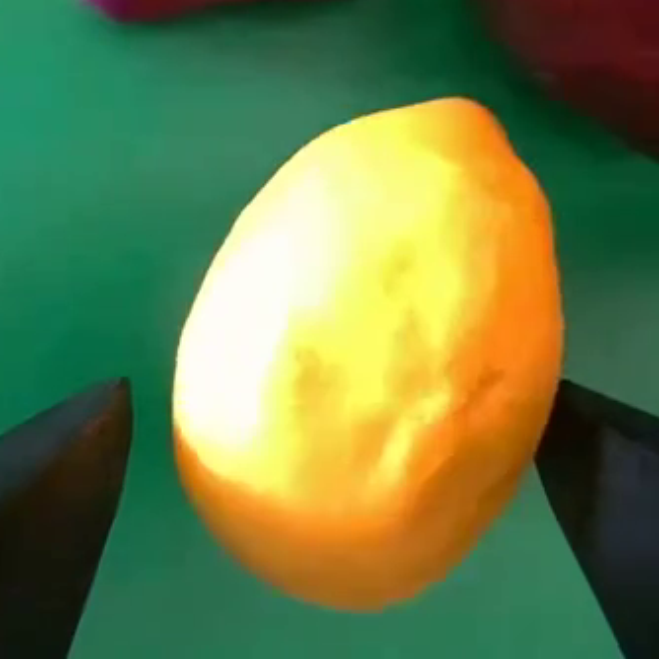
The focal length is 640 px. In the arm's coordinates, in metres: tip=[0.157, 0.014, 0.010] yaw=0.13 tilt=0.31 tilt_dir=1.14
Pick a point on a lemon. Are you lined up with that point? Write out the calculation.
Lemon: pixel (366, 356)
Going straight down, the gripper lands at: (349, 415)
Gap right in the image ≈ -0.005 m, ignoring height (the point only appears right of the landing spot because of the viewpoint)
Gap up in the image ≈ 0.015 m
Image right, in the arm's axes = (cos(yaw), sin(yaw)) = (cos(0.13), sin(0.13)) = (0.992, 0.130)
Image up, in the arm's axes = (-sin(yaw), cos(yaw)) = (-0.130, 0.992)
Move = gap right × image right + gap up × image up = -0.005 × (0.992, 0.130) + 0.015 × (-0.130, 0.992) = (-0.007, 0.014) m
Goal = tip + move = (0.157, 0.014) + (-0.007, 0.014) = (0.150, 0.028) m
Length of the move = √((-0.007)² + 0.014²) = 0.016 m
Lined up (within 0.02 m)? 0.016 < 0.02, so yes
